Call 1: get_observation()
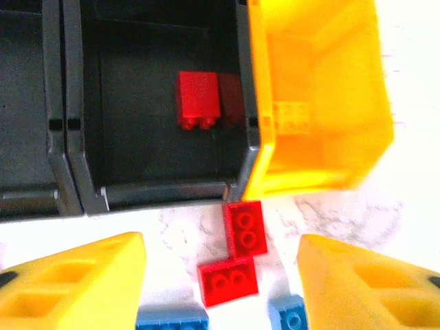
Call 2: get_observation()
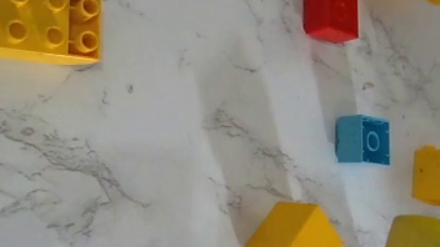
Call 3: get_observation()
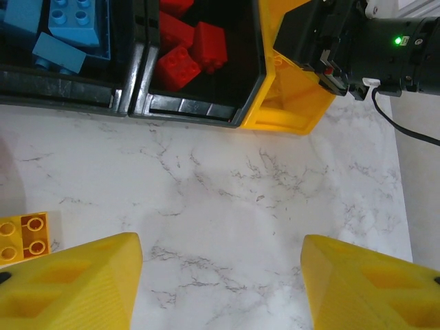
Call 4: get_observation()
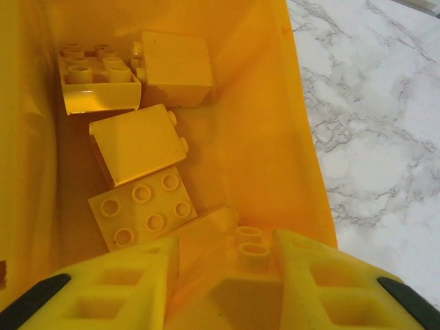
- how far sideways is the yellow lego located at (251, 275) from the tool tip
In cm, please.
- 0.8cm to the right
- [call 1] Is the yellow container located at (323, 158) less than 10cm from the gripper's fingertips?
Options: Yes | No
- No
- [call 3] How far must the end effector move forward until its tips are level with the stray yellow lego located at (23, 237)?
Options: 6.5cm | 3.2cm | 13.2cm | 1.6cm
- 6.5cm
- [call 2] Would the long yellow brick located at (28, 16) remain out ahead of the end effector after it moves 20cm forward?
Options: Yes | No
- No
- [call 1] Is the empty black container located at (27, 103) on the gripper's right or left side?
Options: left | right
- left
